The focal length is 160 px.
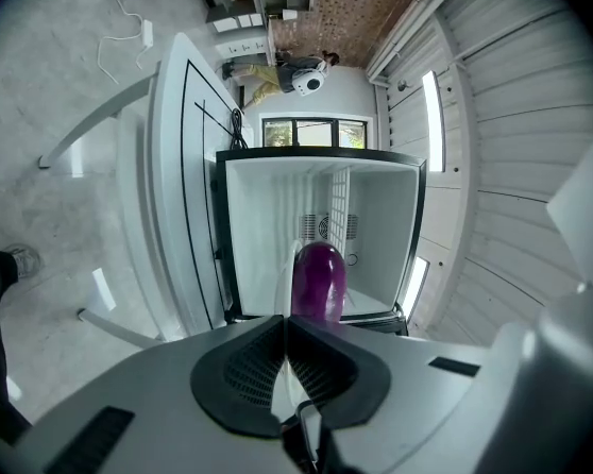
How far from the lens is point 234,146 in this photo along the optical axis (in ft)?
1.405

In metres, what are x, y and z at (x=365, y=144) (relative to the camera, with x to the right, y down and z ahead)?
(1.513, -2.006, 3.109)

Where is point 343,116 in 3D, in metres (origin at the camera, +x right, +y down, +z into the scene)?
(1.001, -2.440, 2.788)

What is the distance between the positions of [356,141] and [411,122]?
4.005 ft

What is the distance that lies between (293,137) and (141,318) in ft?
11.807

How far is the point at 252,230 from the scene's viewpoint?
0.522 m

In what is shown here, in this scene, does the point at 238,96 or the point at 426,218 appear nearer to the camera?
the point at 426,218

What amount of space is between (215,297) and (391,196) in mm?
529

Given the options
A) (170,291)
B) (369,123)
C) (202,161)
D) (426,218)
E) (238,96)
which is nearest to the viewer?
(170,291)

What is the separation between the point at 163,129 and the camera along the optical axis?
0.170 meters

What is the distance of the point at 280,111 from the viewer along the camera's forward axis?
2.677 meters

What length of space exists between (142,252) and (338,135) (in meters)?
3.737

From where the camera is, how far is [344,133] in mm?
3038

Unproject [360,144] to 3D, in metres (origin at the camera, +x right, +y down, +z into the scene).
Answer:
(1.413, -1.996, 3.109)

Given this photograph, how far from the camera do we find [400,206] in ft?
1.252

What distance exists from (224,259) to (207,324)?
0.517ft

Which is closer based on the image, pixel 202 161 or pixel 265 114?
pixel 202 161

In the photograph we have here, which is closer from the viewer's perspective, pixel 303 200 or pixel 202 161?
pixel 202 161

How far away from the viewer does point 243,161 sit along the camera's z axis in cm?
29.8

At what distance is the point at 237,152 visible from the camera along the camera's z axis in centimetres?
29.1

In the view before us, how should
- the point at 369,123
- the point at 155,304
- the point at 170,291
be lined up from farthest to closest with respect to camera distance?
1. the point at 369,123
2. the point at 155,304
3. the point at 170,291

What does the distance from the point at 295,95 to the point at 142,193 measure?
143.36 inches

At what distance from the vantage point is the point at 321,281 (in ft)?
0.391
